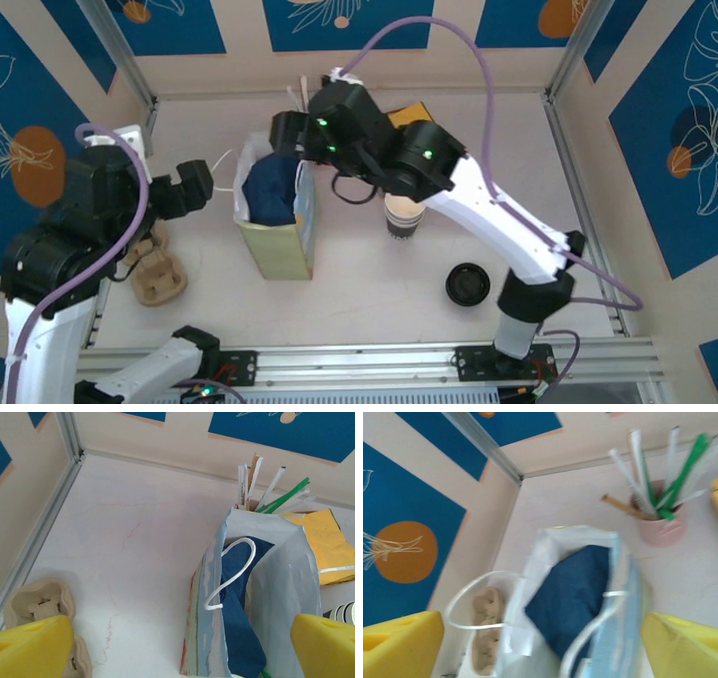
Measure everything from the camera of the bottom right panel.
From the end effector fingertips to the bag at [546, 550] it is 23.9 centimetres.
